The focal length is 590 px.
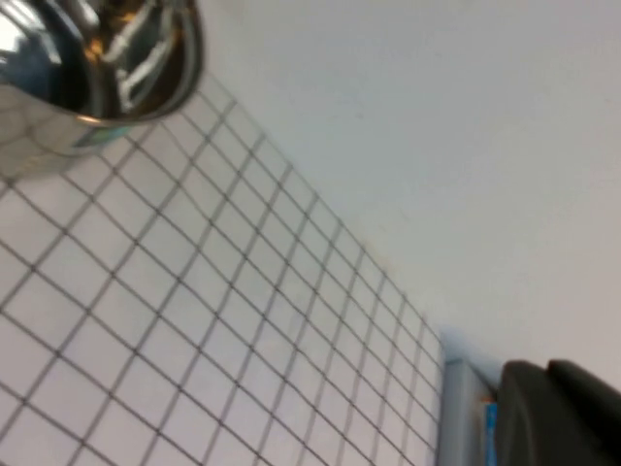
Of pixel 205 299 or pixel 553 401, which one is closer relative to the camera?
pixel 553 401

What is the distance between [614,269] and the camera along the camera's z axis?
2.030ft

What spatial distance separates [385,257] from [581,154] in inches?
9.84

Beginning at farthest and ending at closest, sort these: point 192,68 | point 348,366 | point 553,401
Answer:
point 348,366
point 192,68
point 553,401

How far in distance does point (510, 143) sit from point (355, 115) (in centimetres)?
15.2

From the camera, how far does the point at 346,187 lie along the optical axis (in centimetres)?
66.1

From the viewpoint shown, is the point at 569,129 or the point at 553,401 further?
the point at 569,129

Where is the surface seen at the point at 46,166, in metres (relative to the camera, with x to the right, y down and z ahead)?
(-0.186, -0.056, 0.421)

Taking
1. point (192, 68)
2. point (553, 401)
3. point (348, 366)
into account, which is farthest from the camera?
point (348, 366)

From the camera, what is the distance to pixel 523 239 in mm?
630

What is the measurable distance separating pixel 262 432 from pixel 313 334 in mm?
131

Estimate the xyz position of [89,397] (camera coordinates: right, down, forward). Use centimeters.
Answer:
(-15.8, 10.9, 42.8)

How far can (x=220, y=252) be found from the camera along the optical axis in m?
0.569

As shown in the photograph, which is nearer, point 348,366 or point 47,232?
point 47,232

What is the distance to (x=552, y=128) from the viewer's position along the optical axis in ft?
1.760

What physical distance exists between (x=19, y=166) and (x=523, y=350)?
23.77 inches

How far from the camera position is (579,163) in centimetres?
55.0

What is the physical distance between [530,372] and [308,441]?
50.3 cm

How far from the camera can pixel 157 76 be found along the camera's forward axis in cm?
46.5

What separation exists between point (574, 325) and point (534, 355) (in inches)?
2.97

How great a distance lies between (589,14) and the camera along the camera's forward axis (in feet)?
1.527

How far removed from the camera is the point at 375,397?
68.4 centimetres

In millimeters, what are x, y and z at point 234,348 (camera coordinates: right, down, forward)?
(-69, 95, 545)
